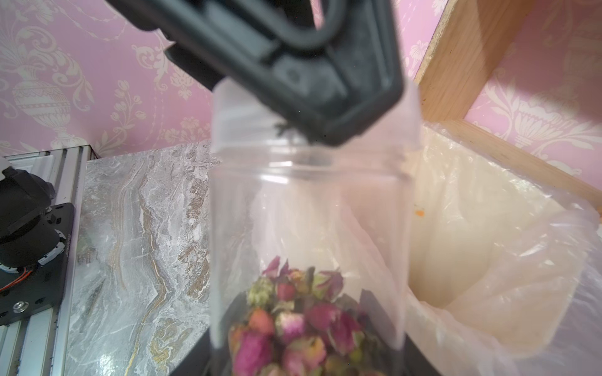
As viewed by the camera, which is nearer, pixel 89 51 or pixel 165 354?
pixel 165 354

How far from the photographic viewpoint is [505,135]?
1.398 feet

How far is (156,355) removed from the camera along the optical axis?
0.277 meters

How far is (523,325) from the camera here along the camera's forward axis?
0.367ft

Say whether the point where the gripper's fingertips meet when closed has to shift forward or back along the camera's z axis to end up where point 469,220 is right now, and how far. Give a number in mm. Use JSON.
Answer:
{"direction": "forward", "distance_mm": 148}

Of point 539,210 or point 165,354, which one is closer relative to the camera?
point 539,210

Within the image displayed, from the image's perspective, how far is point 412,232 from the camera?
0.997 ft

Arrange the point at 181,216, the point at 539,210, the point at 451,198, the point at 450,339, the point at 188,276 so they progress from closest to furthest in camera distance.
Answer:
the point at 450,339
the point at 539,210
the point at 451,198
the point at 188,276
the point at 181,216

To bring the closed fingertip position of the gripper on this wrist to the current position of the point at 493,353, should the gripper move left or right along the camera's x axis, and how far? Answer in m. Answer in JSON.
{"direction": "right", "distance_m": 0.079}

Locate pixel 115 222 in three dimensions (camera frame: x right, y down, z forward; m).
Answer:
(-0.356, 0.069, 0.403)

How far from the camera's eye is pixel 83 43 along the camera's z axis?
0.448 m

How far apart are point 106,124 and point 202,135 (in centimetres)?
23.5

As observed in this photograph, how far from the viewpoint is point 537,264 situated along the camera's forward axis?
0.145 metres

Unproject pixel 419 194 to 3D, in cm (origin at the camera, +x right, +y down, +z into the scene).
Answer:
(16.1, 1.3, 28.7)

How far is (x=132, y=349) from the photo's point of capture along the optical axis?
0.278 meters

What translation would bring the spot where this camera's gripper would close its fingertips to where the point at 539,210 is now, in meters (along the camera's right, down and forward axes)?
(0.216, -0.028, 0.097)

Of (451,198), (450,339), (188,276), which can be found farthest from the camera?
(188,276)

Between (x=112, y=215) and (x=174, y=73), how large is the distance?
0.366m

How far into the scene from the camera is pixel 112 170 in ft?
1.635

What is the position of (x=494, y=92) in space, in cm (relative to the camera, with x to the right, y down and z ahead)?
(39.0, -17.2, 42.4)

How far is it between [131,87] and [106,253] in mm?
390

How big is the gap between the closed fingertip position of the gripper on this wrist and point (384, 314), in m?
0.081

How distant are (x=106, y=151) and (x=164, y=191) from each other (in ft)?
0.887

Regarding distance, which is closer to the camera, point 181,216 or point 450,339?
point 450,339

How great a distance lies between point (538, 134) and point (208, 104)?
2.580 feet

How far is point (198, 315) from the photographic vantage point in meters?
0.315

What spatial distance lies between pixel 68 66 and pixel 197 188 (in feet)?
1.178
